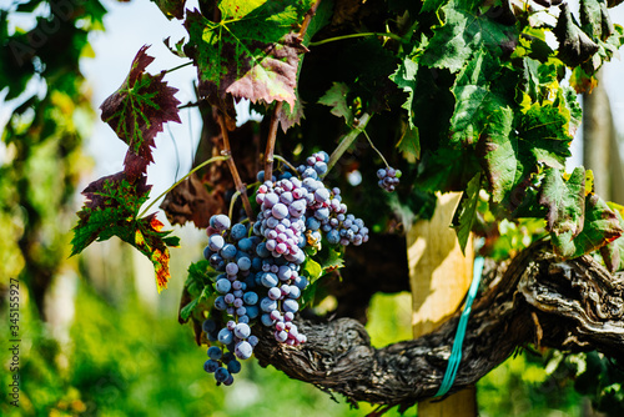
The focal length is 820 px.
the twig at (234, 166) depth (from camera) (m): 0.647
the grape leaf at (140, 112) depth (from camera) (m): 0.608
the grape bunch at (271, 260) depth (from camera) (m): 0.605
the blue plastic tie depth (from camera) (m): 0.705
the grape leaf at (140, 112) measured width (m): 0.059
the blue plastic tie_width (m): 0.007
